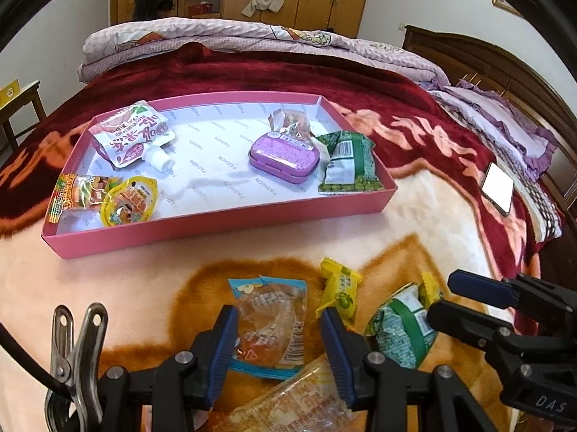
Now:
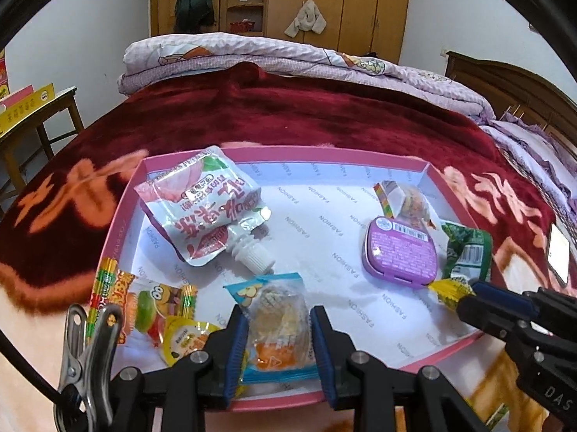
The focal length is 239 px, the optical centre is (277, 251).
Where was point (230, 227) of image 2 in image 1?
[145, 144]
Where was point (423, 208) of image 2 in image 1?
[305, 125]
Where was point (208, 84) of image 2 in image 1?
[157, 64]
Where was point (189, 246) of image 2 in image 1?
[118, 157]
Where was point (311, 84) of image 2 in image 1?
[250, 57]
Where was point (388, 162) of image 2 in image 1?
[281, 98]
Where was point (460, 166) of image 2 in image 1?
[381, 110]
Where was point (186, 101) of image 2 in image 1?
[136, 80]
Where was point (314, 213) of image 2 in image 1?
[211, 136]
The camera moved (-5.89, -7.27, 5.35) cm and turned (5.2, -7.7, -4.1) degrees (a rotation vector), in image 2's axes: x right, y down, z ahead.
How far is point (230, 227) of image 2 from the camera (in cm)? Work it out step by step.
In image 1: (145, 144)
Lens distortion: too large to triangulate
Estimated depth ≈ 14.6 cm
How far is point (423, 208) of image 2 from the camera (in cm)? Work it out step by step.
In image 1: (305, 125)
Lens distortion: too large to triangulate
Estimated depth ≈ 17.4 cm
